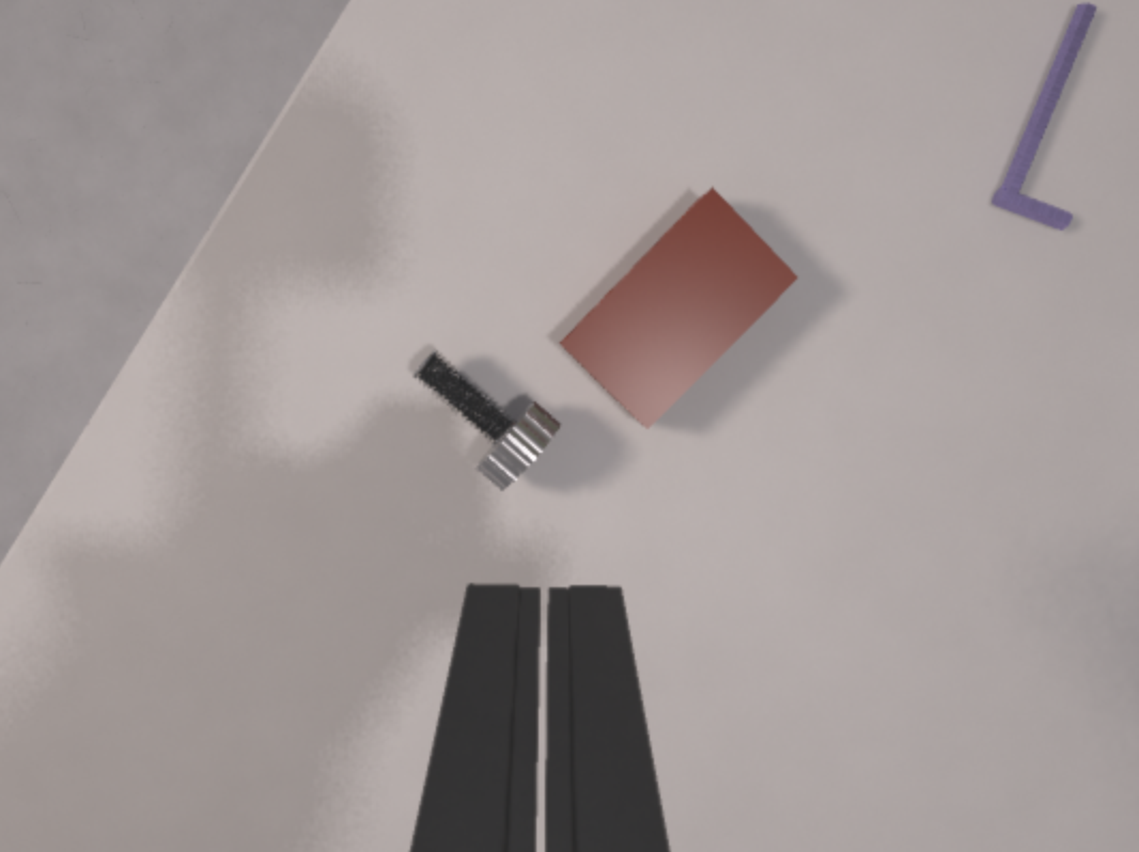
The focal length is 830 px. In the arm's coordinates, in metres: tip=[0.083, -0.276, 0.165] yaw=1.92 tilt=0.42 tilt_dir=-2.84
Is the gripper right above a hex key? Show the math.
Hex key: pixel (1039, 127)
Spot straight below the gripper: (535, 465)
Error right in the picture ≈ 0.130 m
Error up in the picture ≈ 0.091 m
Picture right, in the arm's axes = (cos(yaw), sin(yaw)) = (cos(1.92), sin(1.92)) = (-0.342, 0.940)
Picture up, in the arm's axes = (-sin(yaw), cos(yaw)) = (-0.940, -0.342)
Move = error right · picture right + error up · picture up = 0.130 · (-0.342, 0.940) + 0.091 · (-0.940, -0.342) = (-0.130, 0.091) m
New position = tip + move = (0.083, -0.276) + (-0.130, 0.091) = (-0.047, -0.185) m
Length of the move = √((-0.130)² + 0.091²) = 0.159 m
Lined up (within 0.02 m)? 0.159 ≥ 0.02, so no
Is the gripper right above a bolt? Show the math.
Bolt: pixel (492, 421)
Spot straight below the gripper: (535, 465)
Error right in the picture ≈ -0.012 m
Error up in the picture ≈ 0.014 m
Picture right, in the arm's axes = (cos(yaw), sin(yaw)) = (cos(1.92), sin(1.92)) = (-0.342, 0.940)
Picture up, in the arm's axes = (-sin(yaw), cos(yaw)) = (-0.940, -0.342)
Move = error right · picture right + error up · picture up = -0.012 · (-0.342, 0.940) + 0.014 · (-0.940, -0.342) = (-0.009, -0.016) m
New position = tip + move = (0.083, -0.276) + (-0.009, -0.016) = (0.074, -0.292) m
Length of the move = √((-0.009)² + (-0.016)²) = 0.018 m
Lined up (within 0.02 m)? 0.018 < 0.02, so yes
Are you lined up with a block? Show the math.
Block: pixel (678, 308)
Spot straight below the gripper: (535, 465)
Error right in the picture ≈ 0.035 m
Error up in the picture ≈ 0.044 m
Picture right, in the arm's axes = (cos(yaw), sin(yaw)) = (cos(1.92), sin(1.92)) = (-0.342, 0.940)
Picture up, in the arm's axes = (-sin(yaw), cos(yaw)) = (-0.940, -0.342)
Move = error right · picture right + error up · picture up = 0.035 · (-0.342, 0.940) + 0.044 · (-0.940, -0.342) = (-0.053, 0.018) m
New position = tip + move = (0.083, -0.276) + (-0.053, 0.018) = (0.030, -0.258) m
Length of the move = √((-0.053)² + 0.018²) = 0.056 m
Lined up (within 0.02 m)? 0.056 ≥ 0.02, so no
